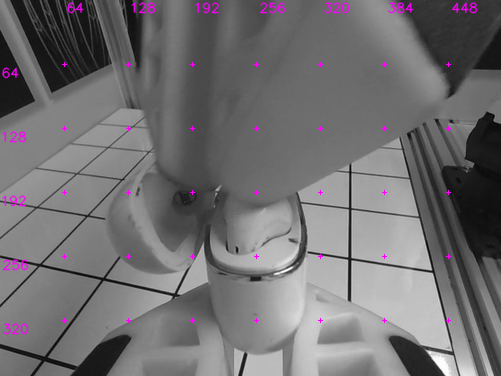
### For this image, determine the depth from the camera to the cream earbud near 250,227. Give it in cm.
6 centimetres.

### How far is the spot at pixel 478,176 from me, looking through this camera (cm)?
43 centimetres.

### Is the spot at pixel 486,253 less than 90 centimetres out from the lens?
Yes.

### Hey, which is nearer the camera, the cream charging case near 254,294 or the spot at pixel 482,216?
The cream charging case near 254,294.

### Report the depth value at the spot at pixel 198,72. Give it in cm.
6 centimetres.

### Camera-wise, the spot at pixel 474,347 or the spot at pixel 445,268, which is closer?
The spot at pixel 474,347.

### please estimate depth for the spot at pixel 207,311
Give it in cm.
7 centimetres.

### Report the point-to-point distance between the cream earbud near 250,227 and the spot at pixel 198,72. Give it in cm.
3 centimetres.

